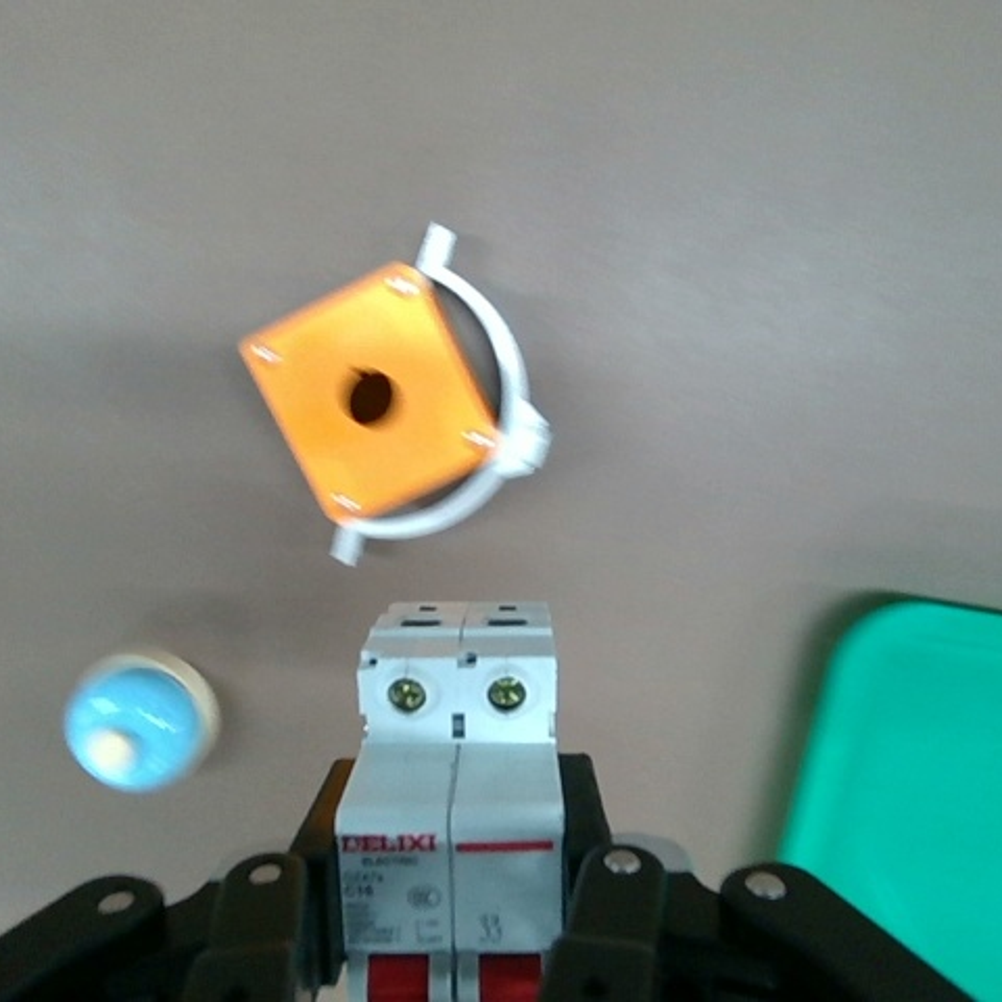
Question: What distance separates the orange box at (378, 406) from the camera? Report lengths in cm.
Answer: About 31.6 centimeters

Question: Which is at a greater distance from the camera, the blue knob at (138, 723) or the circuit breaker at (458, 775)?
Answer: The blue knob

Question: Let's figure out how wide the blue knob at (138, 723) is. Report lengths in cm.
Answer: About 6.7 centimeters

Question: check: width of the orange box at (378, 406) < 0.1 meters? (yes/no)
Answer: Yes

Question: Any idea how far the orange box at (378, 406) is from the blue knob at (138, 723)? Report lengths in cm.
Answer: About 19.1 centimeters

